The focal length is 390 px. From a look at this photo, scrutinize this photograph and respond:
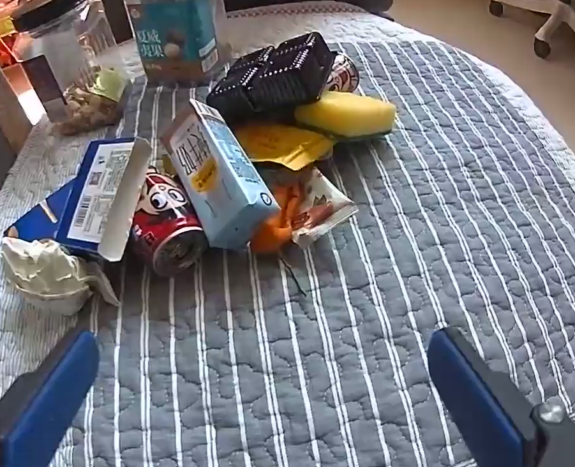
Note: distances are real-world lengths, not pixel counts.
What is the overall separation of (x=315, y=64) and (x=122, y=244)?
22.5cm

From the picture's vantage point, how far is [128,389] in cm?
24.2

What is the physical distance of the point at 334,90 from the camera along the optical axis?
0.377 meters

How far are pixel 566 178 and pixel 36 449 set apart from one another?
465 mm

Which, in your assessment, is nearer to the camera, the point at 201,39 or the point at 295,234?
the point at 295,234

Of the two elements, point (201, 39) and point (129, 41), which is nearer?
point (201, 39)

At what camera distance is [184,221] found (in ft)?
0.893

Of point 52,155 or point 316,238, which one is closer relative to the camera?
point 316,238

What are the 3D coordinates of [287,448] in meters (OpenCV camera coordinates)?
(0.002, 0.134, 0.220)

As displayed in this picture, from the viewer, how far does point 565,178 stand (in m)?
0.344

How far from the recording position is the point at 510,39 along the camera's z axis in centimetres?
110.1

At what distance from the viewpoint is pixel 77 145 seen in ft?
1.282

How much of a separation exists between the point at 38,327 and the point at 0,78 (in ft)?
0.882

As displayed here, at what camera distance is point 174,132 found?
12.30 inches

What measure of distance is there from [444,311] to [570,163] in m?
0.260

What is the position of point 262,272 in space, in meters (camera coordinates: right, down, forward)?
(-0.019, 0.029, 0.296)

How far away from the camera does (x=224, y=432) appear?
0.744 feet

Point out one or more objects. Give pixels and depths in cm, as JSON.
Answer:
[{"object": "light blue milk carton", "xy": [221, 184], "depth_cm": 27.3}, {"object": "blue-and-white box", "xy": [99, 196], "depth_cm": 26.6}, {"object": "red can", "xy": [166, 228], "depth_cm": 26.5}, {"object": "grey striped quilt", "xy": [342, 305], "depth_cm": 27.9}, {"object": "yellow sponge", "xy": [345, 115], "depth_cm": 31.3}, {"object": "black tray", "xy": [275, 75], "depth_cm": 31.8}]
